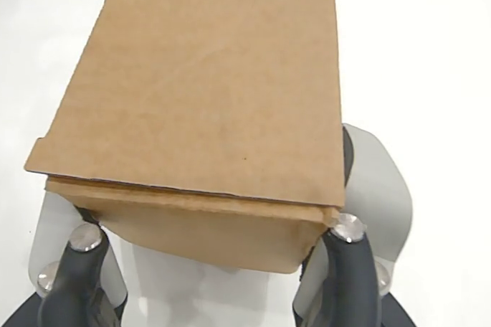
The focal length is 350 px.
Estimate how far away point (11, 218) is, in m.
0.175
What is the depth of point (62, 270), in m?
0.080
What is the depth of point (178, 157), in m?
0.087
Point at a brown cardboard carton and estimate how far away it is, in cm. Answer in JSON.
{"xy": [204, 96], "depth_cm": 9.4}
